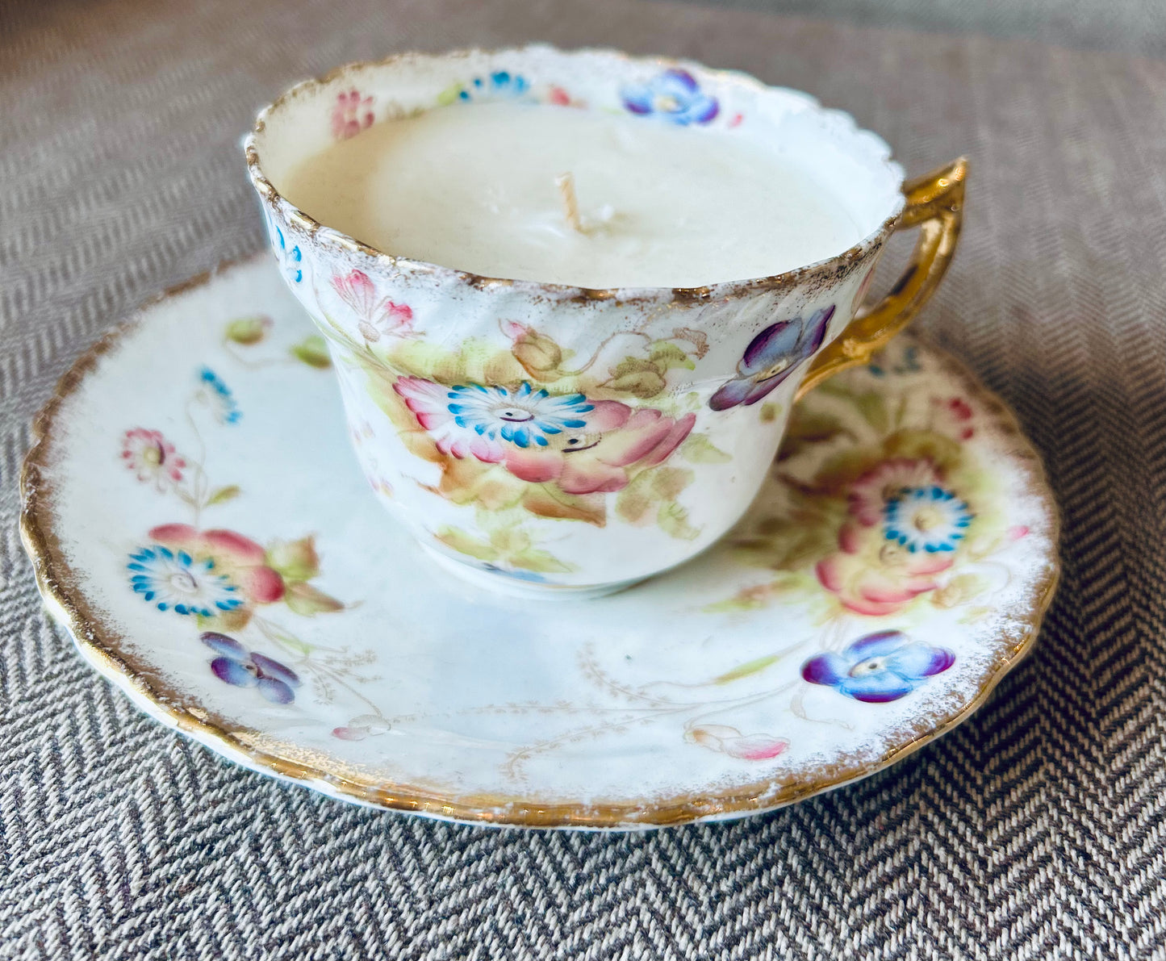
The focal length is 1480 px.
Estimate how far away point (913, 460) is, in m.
0.231
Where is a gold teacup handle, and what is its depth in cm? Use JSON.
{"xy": [914, 279], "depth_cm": 21.1}
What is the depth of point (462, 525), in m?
0.195
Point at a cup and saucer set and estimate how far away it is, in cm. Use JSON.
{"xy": [545, 495], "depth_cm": 18.8}
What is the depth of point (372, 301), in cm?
17.0
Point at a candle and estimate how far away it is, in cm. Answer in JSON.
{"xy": [575, 196], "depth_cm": 19.9}
